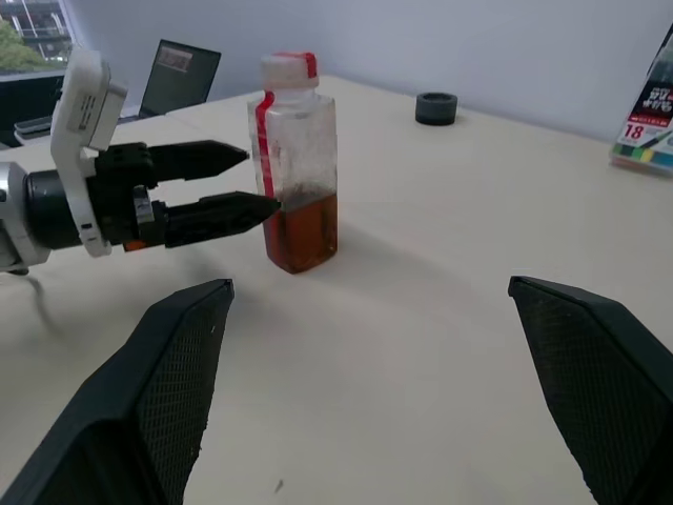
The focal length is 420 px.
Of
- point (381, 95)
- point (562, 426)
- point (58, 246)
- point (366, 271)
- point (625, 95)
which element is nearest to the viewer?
point (562, 426)

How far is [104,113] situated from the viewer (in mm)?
208

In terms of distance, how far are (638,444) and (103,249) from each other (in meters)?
0.261

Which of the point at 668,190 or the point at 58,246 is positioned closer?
the point at 58,246

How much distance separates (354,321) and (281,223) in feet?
0.288

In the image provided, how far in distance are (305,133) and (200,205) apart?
8.2 cm

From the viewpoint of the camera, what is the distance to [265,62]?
0.259 metres

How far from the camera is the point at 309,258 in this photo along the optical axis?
330mm

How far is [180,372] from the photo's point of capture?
0.070 m

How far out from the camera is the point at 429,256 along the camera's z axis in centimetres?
34.6

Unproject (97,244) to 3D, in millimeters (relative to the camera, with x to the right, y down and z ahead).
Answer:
(-136, -5, 241)

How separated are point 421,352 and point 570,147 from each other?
405 mm

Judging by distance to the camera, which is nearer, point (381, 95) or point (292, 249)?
point (292, 249)

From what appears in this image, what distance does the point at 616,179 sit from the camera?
1.475 ft

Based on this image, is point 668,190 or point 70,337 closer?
point 70,337

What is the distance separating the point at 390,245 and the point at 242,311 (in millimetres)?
139

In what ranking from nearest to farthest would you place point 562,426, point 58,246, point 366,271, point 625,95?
point 562,426 → point 58,246 → point 366,271 → point 625,95

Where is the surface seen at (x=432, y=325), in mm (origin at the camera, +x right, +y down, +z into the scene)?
(69, 49, 281)

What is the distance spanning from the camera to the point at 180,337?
0.070m

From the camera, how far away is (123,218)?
0.244 m

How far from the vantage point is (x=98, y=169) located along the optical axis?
0.233m

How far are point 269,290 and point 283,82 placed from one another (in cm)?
15.0

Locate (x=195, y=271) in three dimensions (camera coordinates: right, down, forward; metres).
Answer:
(-0.111, 0.015, 0.340)
